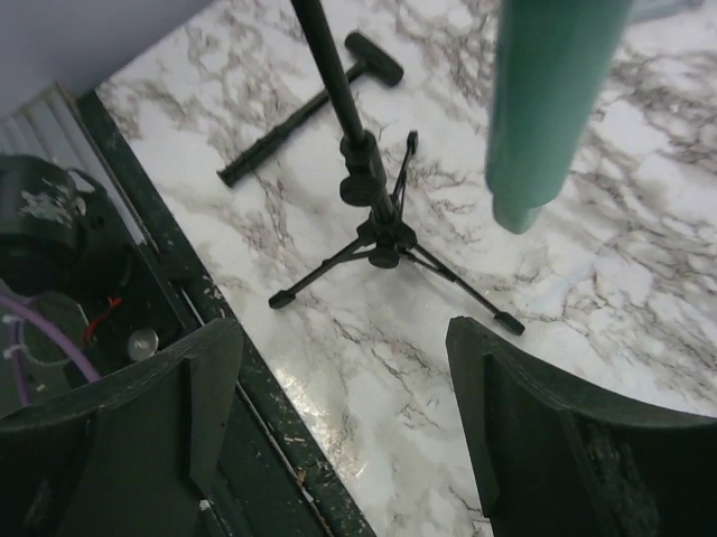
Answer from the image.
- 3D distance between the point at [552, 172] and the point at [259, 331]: 0.28m
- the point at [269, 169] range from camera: 0.43m
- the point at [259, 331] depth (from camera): 0.37m
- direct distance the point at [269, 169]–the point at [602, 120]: 0.30m
